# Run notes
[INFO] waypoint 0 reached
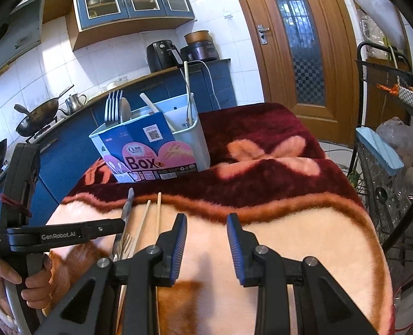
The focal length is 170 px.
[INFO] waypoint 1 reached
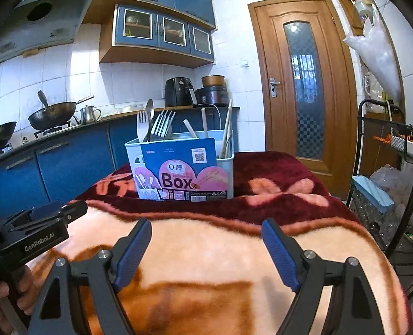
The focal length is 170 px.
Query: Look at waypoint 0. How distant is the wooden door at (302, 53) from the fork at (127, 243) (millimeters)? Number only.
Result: 1492
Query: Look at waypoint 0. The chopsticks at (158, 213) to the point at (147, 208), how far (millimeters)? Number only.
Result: 23
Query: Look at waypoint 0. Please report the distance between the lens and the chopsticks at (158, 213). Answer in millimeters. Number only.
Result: 200
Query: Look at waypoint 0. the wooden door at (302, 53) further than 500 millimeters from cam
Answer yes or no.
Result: yes
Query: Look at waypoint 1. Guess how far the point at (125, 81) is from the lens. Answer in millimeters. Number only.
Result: 1166
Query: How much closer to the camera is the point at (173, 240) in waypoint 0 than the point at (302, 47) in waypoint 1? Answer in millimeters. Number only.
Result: 917
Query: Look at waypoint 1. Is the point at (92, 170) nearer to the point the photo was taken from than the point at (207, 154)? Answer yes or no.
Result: no
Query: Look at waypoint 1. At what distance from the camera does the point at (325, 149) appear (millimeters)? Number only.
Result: 1184
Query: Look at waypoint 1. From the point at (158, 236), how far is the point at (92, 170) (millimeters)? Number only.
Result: 662
